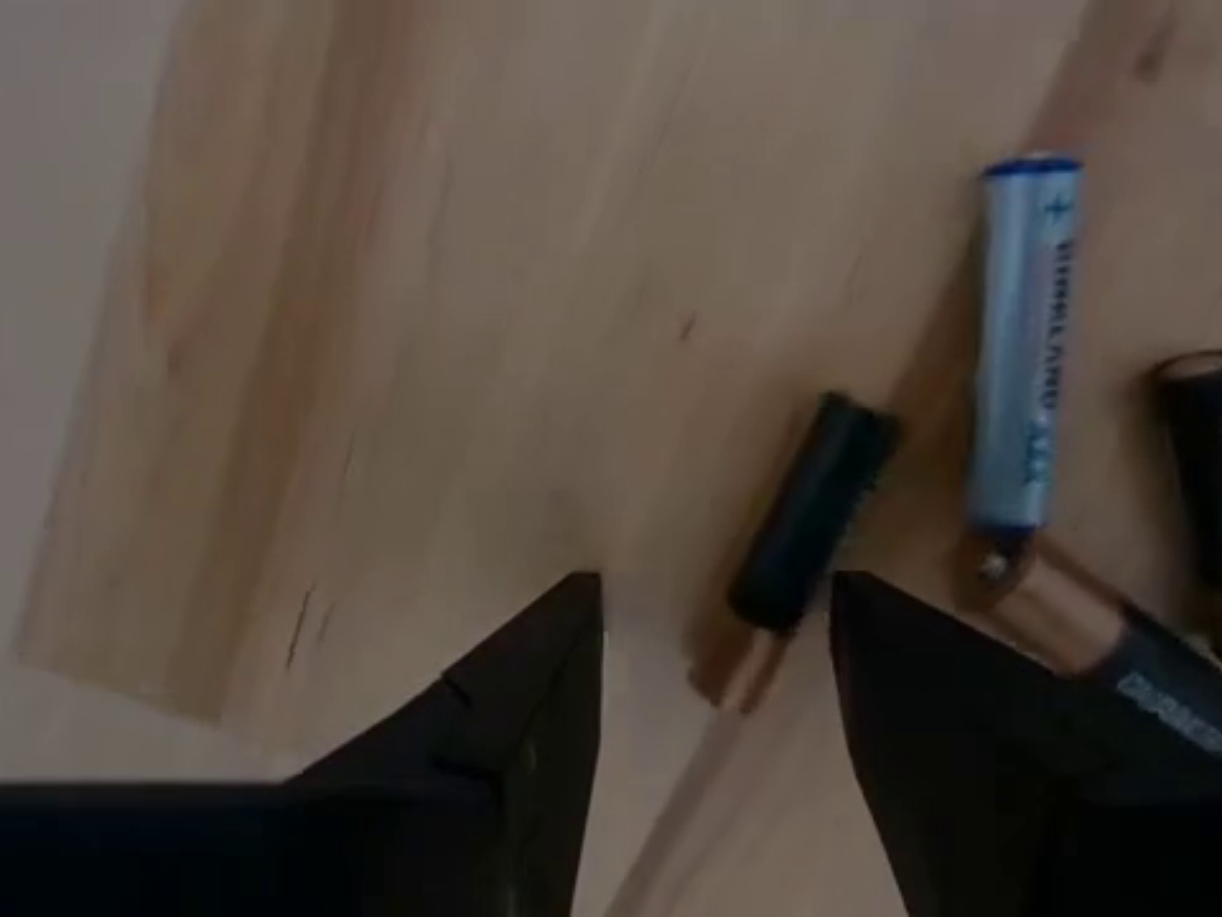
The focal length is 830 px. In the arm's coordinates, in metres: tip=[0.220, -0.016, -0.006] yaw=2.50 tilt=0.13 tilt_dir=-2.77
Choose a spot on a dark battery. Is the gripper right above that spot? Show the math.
Dark battery: at (795, 518)
Going straight down, the gripper lands at: (710, 609)
Error right in the picture ≈ 0.009 m
Error up in the picture ≈ 0.014 m
Picture right, in the arm's axes = (cos(yaw), sin(yaw)) = (cos(2.50), sin(2.50)) = (-0.801, 0.598)
Picture up, in the arm's axes = (-sin(yaw), cos(yaw)) = (-0.598, -0.801)
Move = error right × picture right + error up × picture up = 0.009 × (-0.801, 0.598) + 0.014 × (-0.598, -0.801) = (-0.016, -0.006) m
New position = tip + move = (0.220, -0.016) + (-0.016, -0.006) = (0.204, -0.022) m
Distance to move = √((-0.016)² + (-0.006)²) = 0.017 m
Lined up (within 0.02 m)? 0.017 < 0.02, so yes
